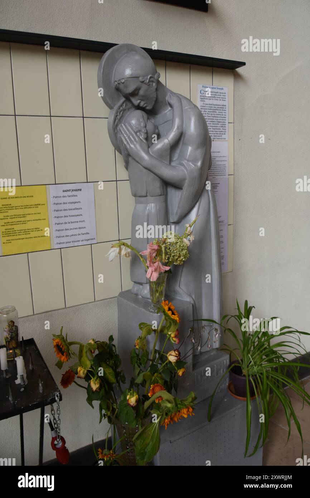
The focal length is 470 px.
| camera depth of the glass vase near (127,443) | 71.3 in |
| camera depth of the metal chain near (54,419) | 62.8 in |
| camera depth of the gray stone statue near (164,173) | 72.6 in |
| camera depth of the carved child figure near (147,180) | 73.7 in |
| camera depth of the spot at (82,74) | 73.9 in |
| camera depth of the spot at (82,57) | 73.6 in |
